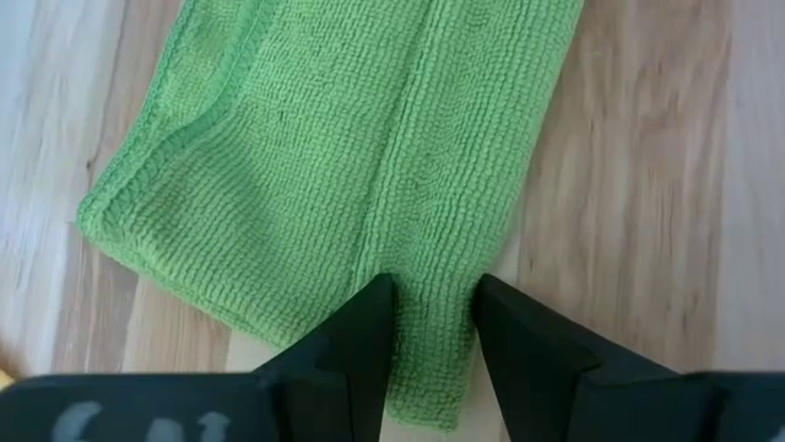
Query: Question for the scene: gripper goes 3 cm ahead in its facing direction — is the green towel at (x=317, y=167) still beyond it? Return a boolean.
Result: False
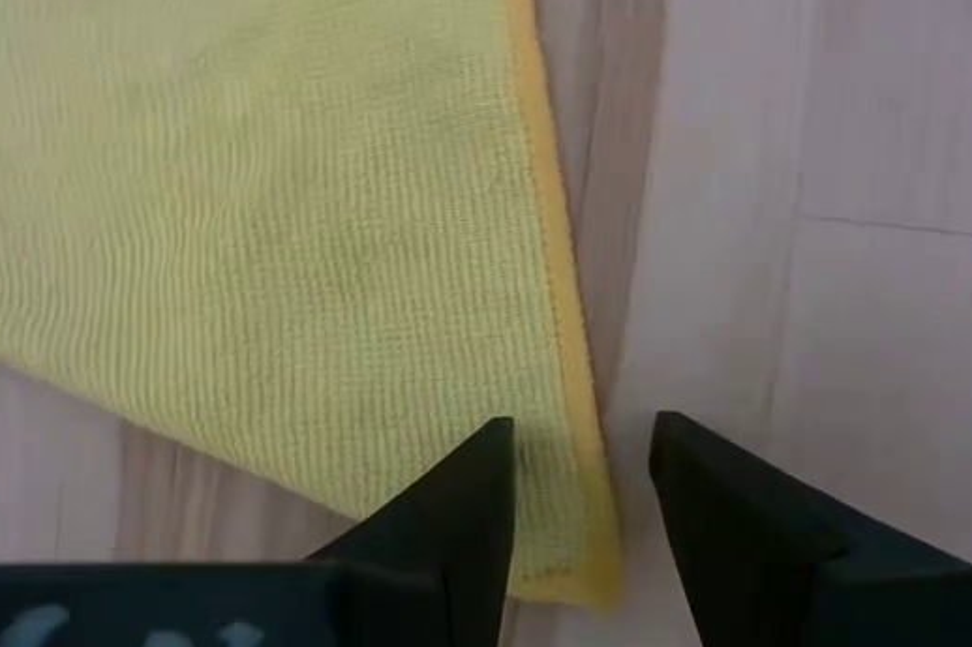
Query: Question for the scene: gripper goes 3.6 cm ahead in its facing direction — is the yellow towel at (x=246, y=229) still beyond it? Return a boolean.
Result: False
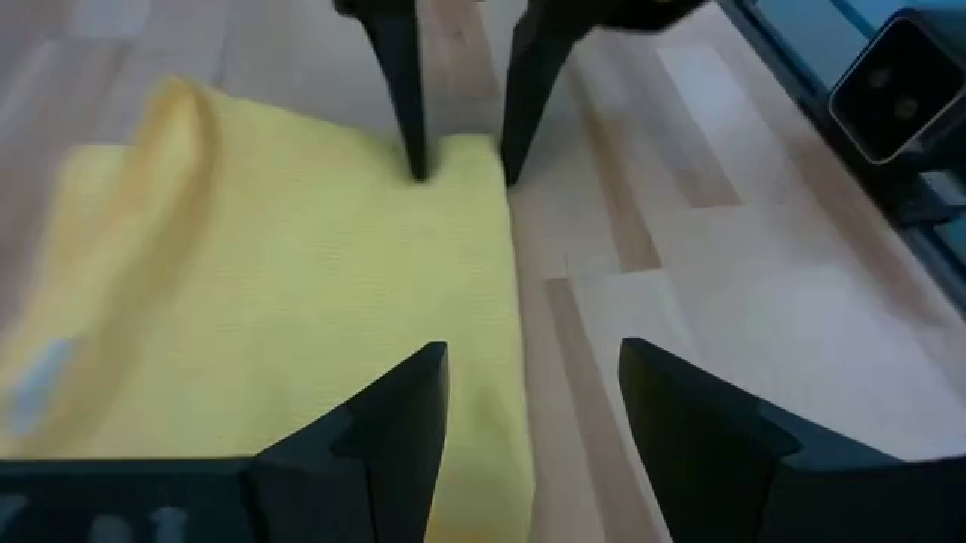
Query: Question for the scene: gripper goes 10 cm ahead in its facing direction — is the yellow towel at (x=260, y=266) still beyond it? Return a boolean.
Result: False
